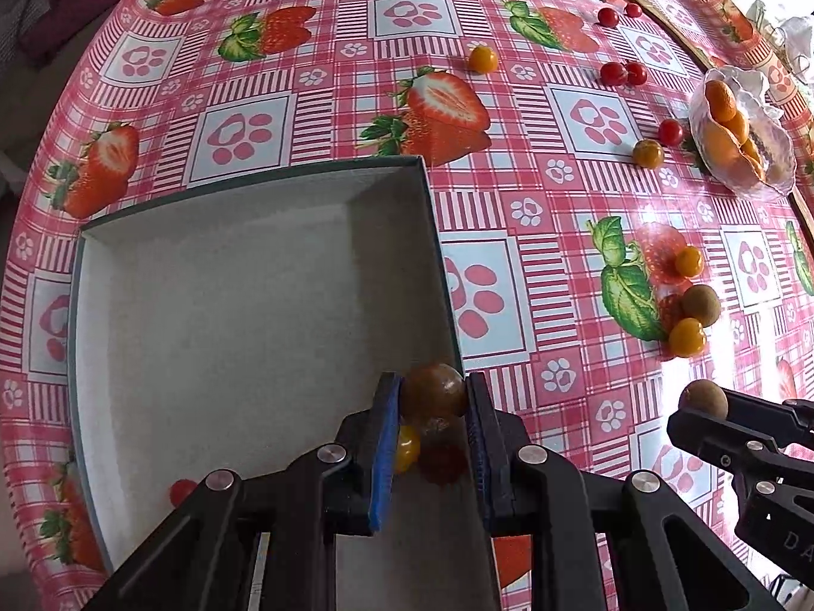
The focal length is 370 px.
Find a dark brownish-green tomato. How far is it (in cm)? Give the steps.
Position in the image: (431, 391)
Endpoints: (423, 365), (437, 417)
Size in pixels = √((437 − 423)² + (417 − 365)²) = 54 px
Physical size ≈ 1.7 cm
Depth = focal length × physical size ÷ size in pixels = 370 × 1.7 ÷ 54 = 11.6 cm
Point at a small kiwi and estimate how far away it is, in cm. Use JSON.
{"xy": [704, 397], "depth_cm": 12.7}
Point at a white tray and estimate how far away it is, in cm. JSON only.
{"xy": [238, 315], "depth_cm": 17.4}
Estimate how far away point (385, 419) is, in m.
0.095
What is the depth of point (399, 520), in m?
0.154
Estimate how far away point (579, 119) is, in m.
0.235
